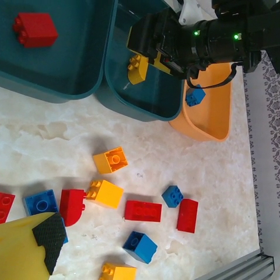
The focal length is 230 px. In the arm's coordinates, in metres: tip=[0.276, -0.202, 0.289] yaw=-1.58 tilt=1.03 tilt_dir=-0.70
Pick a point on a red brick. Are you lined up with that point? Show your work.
Red brick: at (35, 30)
Spot straight below the gripper: (11, 210)
Gap right in the image ≈ -0.020 m, after correcting for the viewing angle (in raw pixels, the point is right of the landing spot)
Gap up in the image ≈ 0.229 m
Image right, in the arm's axes = (cos(yaw), sin(yaw)) = (cos(-1.58), sin(-1.58)) = (-0.009, -1.000)
Image up, in the arm's axes = (-sin(yaw), cos(yaw)) = (1.000, -0.009)
Move = gap right × image right + gap up × image up = -0.020 × (-0.009, -1.000) + 0.229 × (1.000, -0.009) = (0.229, 0.018) m
New position = tip + move = (0.276, -0.202) + (0.229, 0.018) = (0.505, -0.184) m
Length of the move = √(0.229² + 0.018²) = 0.230 m
Lined up (within 0.02 m)? 0.230 ≥ 0.02, so no
